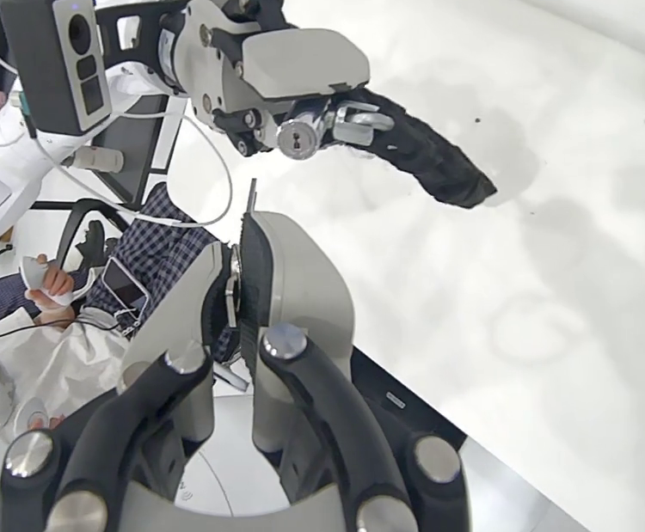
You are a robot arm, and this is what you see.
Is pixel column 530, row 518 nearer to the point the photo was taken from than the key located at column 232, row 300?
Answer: No.
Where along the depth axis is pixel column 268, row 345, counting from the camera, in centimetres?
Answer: 8.6 cm.
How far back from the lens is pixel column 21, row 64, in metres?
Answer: 0.163 m.
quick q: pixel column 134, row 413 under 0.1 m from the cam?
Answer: Yes.
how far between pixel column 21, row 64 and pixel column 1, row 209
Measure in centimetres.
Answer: 30.2 cm.
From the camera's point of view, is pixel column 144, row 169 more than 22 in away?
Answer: Yes.
